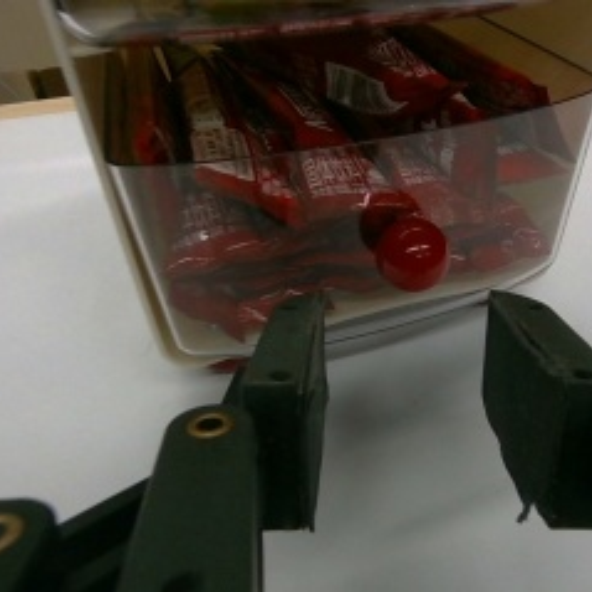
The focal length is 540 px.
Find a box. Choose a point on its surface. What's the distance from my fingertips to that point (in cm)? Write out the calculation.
Where the fingertips would meet: at (410, 333), depth ≈ 11.4 cm
Box: at (424, 229), depth ≈ 12.3 cm
Ahead = object depth − fingertip depth = 12.3 − 11.4 = 0.9 cm
Right of the fingertips ≈ 0.4 cm
Down from the fingertips ≈ -2.3 cm
Distance = √(ahead² + right² + down²) = √(0.9² + 0.4² + (-2.3)²) = 2.5 cm
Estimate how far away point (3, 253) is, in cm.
22.1
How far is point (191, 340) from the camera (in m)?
0.14
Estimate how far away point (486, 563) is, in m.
0.13
